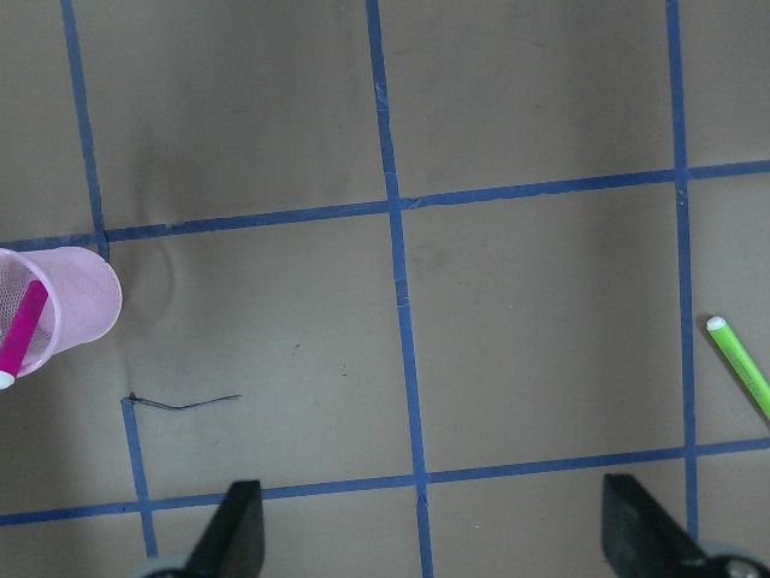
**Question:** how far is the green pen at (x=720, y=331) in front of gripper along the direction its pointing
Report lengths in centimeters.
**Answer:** The remaining forward travel before the fingers are even with the green pen at (x=720, y=331) is 30.5 cm.

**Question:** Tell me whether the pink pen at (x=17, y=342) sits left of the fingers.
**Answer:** yes

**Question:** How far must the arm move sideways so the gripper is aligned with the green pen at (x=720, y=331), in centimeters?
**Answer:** To be in line with the green pen at (x=720, y=331), the fingertips should slide 26.3 cm right.

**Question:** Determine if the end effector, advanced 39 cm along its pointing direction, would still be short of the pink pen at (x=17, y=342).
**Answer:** no

